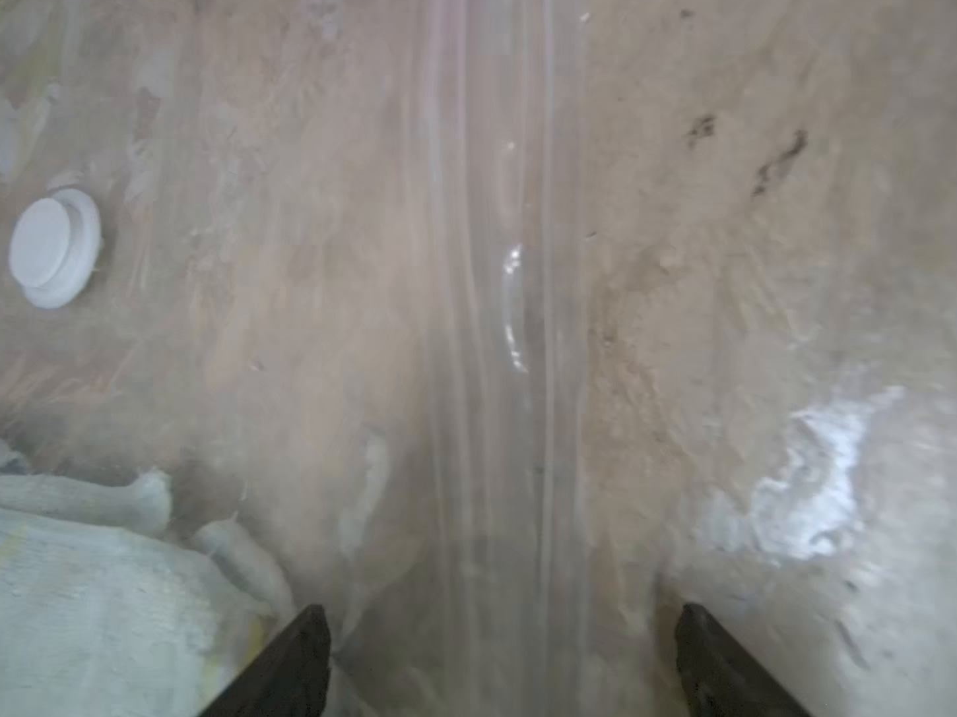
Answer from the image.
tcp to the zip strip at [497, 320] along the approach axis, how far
2.5 inches.
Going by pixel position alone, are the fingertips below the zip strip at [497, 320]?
Yes.
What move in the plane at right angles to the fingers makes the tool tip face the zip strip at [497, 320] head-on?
Left: 0.1 inches, up: 1.7 inches.
